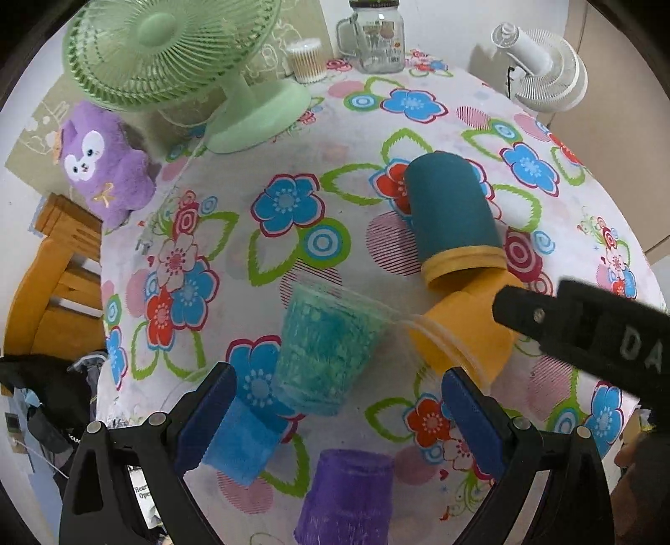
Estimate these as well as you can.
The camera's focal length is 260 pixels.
What is the direct line distance between the purple cup near 347,494 and the point at 444,452? No need to be exact.
4 in
How far back from the blue cup near 243,444 is the point at 185,357 along the optical axis? No need to be exact.
3 in
the depth at the purple cup near 347,494? No need to be exact.
5 in
How much extra depth does the point at 300,85 have over the point at 444,452? No need to be exact.
6 in
